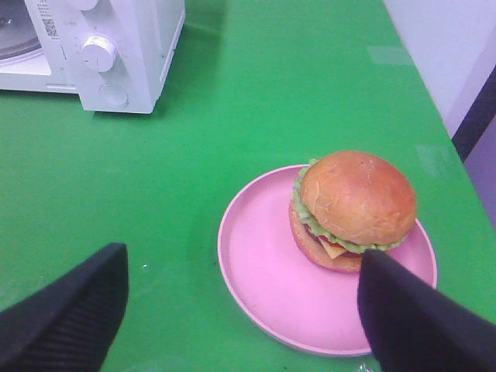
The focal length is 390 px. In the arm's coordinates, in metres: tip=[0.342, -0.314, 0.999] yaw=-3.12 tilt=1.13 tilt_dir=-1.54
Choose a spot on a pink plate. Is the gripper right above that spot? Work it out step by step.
Pink plate: pixel (263, 280)
Going straight down, the gripper lands: below the picture
Gap right in the picture ≈ 0.018 m
Gap up in the picture ≈ 0.123 m
Picture right, in the arm's axes = (cos(yaw), sin(yaw)) = (cos(-3.12), sin(-3.12)) = (-1.000, -0.022)
Picture up, in the arm's axes = (-sin(yaw), cos(yaw)) = (0.022, -1.000)
Move = gap right × picture right + gap up × picture up = 0.018 × (-1.000, -0.022) + 0.123 × (0.022, -1.000) = (-0.015, -0.123) m
New position = tip + move = (0.342, -0.314) + (-0.015, -0.123) = (0.327, -0.437) m
Length of the move = √((-0.015)² + (-0.123)²) = 0.124 m
Lined up (within 0.02 m)? 0.124 ≥ 0.02, so no
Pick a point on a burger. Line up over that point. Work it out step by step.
Burger: pixel (356, 208)
Going straight down, the gripper lands: below the picture
Gap right in the picture ≈ 0.093 m
Gap up in the picture ≈ 0.143 m
Picture right, in the arm's axes = (cos(yaw), sin(yaw)) = (cos(-3.12), sin(-3.12)) = (-1.000, -0.022)
Picture up, in the arm's axes = (-sin(yaw), cos(yaw)) = (0.022, -1.000)
Move = gap right × picture right + gap up × picture up = 0.093 × (-1.000, -0.022) + 0.143 × (0.022, -1.000) = (-0.090, -0.145) m
New position = tip + move = (0.342, -0.314) + (-0.090, -0.145) = (0.252, -0.459) m
Length of the move = √((-0.090)² + (-0.145)²) = 0.171 m
Lined up before the move (within 0.02 m)? 0.171 ≥ 0.02, so no
